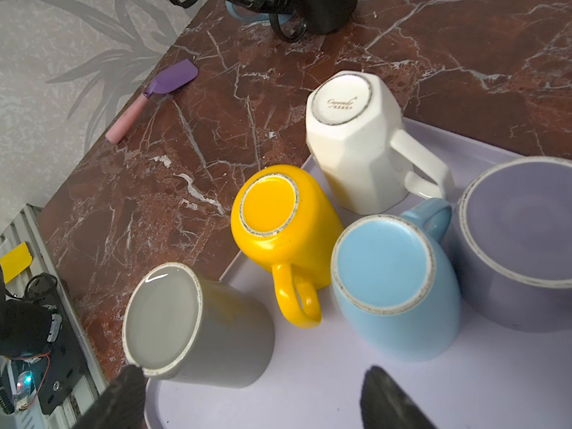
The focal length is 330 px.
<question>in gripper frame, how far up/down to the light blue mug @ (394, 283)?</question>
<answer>Move 0.039 meters down.</answer>
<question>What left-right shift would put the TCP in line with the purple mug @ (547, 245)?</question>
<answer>Maybe 0.162 meters right.</answer>
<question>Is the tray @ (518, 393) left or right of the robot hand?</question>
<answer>Right, I think.</answer>
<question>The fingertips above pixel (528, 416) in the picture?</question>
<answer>Yep.</answer>
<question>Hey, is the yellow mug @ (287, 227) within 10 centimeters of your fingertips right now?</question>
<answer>nope</answer>
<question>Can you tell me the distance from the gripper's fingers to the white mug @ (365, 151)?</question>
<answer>0.195 meters.</answer>
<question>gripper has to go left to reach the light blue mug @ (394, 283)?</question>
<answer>nope</answer>
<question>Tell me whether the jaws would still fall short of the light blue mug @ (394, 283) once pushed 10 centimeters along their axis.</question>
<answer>nope</answer>
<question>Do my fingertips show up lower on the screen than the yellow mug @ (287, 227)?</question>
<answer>Yep.</answer>
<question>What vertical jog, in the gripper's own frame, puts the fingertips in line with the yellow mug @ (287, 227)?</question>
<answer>It's 0.043 meters down.</answer>
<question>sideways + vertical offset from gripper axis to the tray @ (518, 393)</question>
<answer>It's 0.180 meters right and 0.120 meters down in the gripper's frame.</answer>
